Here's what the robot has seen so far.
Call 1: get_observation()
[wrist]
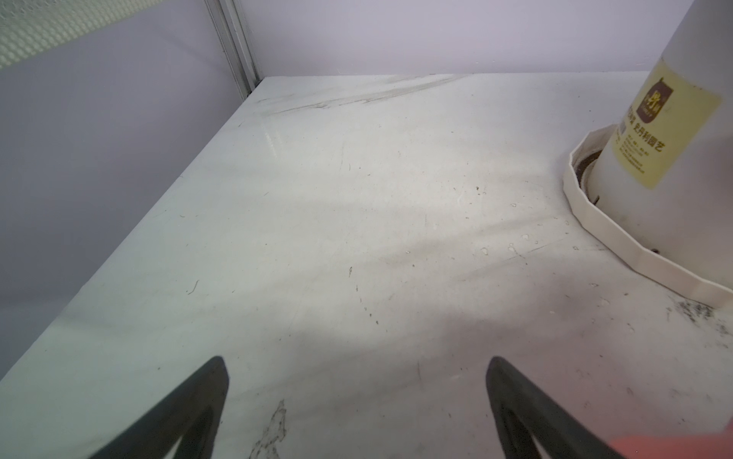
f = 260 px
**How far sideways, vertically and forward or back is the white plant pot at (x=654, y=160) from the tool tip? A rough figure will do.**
17 cm right, 5 cm up and 8 cm forward from the fingertips.

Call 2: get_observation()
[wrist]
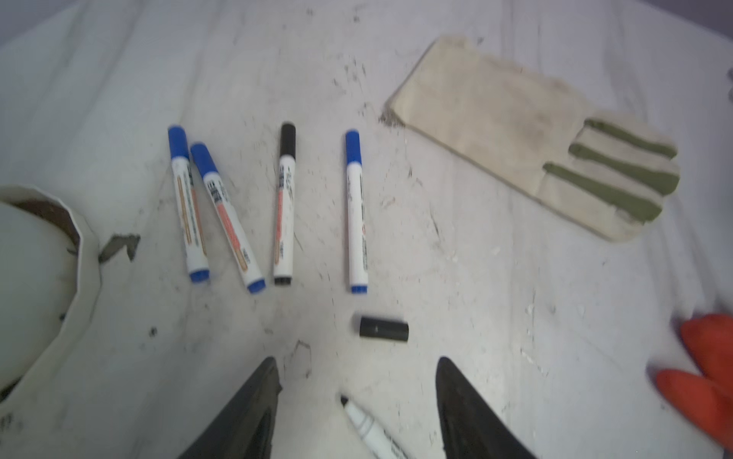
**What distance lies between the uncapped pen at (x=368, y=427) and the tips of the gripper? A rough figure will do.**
approx 11 cm

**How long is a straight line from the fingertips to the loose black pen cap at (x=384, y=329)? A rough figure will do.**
It's 9 cm.

